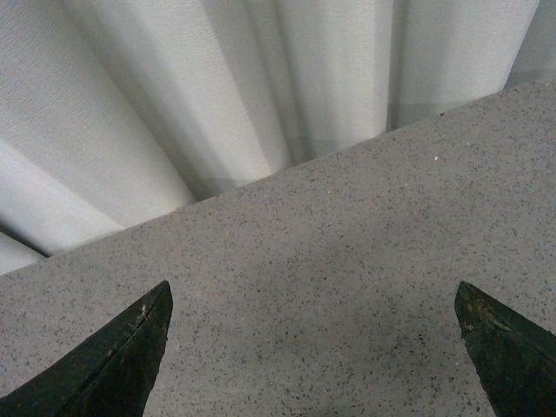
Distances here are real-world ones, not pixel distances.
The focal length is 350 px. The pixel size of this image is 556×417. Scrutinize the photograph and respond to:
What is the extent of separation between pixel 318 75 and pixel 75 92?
0.20 meters

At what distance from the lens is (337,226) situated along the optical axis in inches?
12.18

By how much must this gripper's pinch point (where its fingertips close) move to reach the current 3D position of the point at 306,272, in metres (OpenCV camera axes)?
(0.016, 0.028, 0.193)

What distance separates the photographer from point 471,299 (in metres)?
0.09

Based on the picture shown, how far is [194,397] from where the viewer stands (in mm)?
262

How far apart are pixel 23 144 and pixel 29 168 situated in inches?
1.18

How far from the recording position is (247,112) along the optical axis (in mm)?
288

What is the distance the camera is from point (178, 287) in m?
0.31

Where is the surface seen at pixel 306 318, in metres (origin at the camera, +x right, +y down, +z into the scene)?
(0.022, 0.084, 0.274)

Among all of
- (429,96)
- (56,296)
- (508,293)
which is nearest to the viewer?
(508,293)

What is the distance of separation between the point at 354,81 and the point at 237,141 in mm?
117

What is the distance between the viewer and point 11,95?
0.701ft

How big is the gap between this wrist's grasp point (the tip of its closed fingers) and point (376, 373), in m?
0.18

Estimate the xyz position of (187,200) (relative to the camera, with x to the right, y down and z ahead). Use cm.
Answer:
(-9.7, -1.3, 37.0)

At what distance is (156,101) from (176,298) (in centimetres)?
17.3

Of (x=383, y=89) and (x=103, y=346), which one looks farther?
(x=383, y=89)

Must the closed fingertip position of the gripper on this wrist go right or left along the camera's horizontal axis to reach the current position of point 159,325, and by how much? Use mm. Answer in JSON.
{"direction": "left", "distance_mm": 40}

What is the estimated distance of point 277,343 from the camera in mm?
269

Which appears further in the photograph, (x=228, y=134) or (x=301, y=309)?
(x=228, y=134)

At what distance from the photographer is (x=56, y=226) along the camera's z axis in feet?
1.14

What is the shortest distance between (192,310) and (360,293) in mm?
143

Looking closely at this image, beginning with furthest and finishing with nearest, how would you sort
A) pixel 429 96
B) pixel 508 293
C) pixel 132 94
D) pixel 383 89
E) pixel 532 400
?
pixel 429 96 → pixel 383 89 → pixel 132 94 → pixel 508 293 → pixel 532 400

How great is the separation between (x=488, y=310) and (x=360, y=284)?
0.649 feet

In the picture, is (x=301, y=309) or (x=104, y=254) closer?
(x=301, y=309)

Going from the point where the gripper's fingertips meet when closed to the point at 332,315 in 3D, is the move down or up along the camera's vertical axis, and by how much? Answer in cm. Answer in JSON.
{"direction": "down", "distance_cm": 5.8}

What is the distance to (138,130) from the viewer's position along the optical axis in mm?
296

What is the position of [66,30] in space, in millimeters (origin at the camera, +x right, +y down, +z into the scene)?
(-139, -119, 224)
